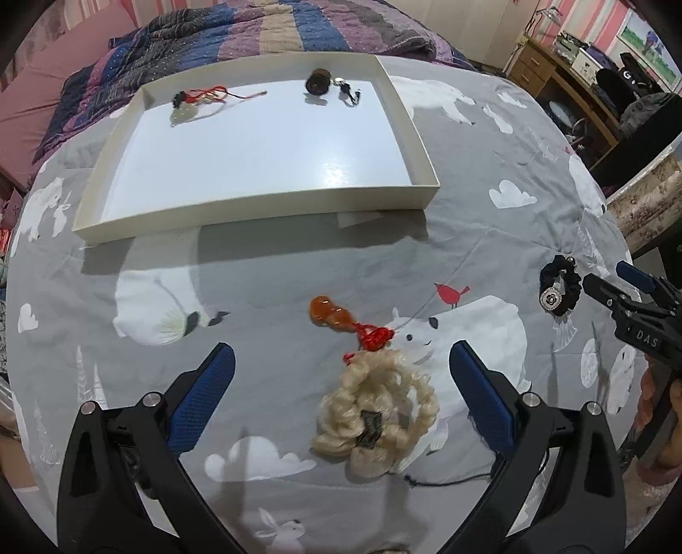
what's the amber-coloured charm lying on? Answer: the grey printed bed sheet
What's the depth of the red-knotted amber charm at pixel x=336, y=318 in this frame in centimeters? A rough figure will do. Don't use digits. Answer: Eighteen centimetres
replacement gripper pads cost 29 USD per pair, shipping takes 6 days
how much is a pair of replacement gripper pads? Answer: 29 USD
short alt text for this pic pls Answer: Gripper over small accessories on a bed
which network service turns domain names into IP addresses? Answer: DNS
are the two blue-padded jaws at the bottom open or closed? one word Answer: open
